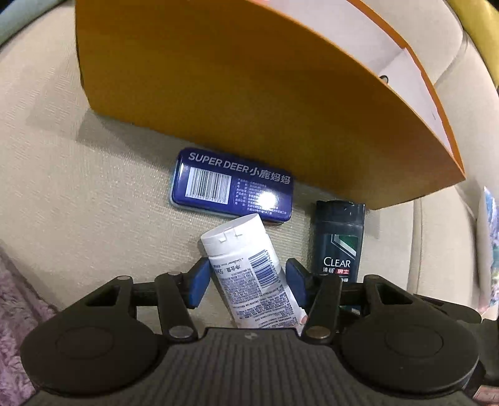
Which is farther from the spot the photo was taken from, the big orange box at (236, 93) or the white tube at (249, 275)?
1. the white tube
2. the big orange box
1

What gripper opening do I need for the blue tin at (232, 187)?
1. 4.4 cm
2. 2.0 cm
1

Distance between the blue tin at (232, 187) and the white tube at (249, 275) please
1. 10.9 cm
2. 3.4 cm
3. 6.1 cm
3

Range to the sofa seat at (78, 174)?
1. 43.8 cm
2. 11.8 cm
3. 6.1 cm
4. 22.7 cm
2

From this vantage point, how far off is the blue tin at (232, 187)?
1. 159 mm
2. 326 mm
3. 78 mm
1

